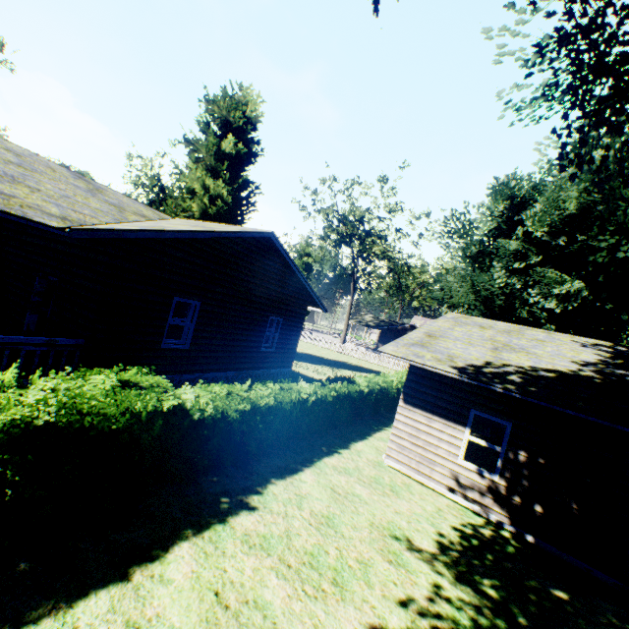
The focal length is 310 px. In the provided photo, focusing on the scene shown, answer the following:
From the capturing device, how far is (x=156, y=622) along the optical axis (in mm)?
3846

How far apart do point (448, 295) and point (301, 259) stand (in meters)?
24.4

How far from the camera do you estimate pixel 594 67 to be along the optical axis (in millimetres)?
6582

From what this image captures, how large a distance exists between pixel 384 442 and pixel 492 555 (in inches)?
217

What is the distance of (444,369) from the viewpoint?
8492 millimetres

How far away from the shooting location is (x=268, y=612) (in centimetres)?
434

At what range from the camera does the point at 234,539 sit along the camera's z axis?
5.48 meters

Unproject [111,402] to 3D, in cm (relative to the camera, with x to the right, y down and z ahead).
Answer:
(-313, 136, 485)

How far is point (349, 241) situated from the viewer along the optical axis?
40.9 meters

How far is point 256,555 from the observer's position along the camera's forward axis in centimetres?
524

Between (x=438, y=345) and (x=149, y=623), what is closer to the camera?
(x=149, y=623)

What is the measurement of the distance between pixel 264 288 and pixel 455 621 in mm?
10973

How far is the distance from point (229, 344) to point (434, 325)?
26.5 ft

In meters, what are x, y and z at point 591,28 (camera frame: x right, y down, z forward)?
(5.28, -5.45, 6.01)

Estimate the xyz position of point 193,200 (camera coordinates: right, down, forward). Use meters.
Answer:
(-8.69, -8.20, 22.52)

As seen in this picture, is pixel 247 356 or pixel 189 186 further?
pixel 189 186

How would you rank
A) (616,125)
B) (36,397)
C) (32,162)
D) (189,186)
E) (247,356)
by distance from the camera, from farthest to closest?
1. (189,186)
2. (247,356)
3. (32,162)
4. (616,125)
5. (36,397)

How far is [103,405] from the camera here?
4898 mm

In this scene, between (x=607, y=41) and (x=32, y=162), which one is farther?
(x=32, y=162)

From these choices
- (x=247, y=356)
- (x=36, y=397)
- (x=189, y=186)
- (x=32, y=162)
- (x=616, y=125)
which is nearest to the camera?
(x=36, y=397)

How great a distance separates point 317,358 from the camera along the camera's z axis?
104 ft

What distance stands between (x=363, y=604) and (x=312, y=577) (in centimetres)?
86

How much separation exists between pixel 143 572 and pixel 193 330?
687 centimetres
